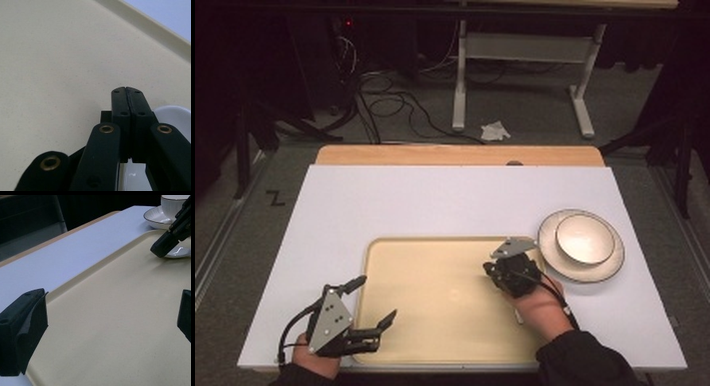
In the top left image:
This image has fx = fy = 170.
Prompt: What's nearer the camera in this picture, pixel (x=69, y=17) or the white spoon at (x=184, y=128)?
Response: I'd say the white spoon at (x=184, y=128).

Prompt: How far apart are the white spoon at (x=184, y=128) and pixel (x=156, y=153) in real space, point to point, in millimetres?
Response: 49 mm

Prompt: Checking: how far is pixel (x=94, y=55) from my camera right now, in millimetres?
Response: Estimated at 150 mm.

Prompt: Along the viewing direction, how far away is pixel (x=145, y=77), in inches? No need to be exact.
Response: Close to 5 in.

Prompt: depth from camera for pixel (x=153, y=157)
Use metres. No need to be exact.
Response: Somewhere near 0.07 m.

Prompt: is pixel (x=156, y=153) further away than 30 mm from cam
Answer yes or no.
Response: yes

